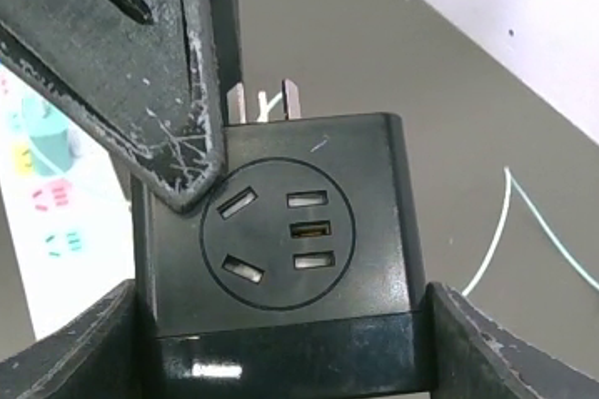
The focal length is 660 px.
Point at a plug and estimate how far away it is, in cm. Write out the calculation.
Pixel: (281, 289)
Edge pixels: (135, 260), (415, 231)
Span in the image = √((415 - 135)² + (260 - 231)²) = 281 px
Physical span ≈ 5.7 cm
Distance = focal length × physical span / span in the image = 660 × 5.7 / 281 = 13.4 cm
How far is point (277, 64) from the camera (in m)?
0.66
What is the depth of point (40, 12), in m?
0.12
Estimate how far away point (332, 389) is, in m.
0.13
